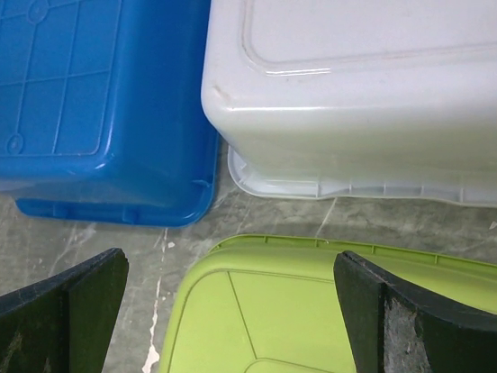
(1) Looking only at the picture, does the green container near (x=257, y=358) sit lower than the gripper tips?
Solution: Yep.
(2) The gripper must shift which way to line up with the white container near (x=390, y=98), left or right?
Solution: right
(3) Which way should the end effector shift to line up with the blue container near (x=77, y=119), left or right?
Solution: Left!
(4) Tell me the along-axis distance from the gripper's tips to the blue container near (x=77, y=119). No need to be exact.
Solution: 18 centimetres forward.
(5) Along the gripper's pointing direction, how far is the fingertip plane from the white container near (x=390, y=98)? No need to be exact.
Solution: 10 centimetres along the approach axis.
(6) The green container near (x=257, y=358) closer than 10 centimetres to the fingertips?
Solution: Nope
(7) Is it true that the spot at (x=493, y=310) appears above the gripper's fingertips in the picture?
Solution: Nope.
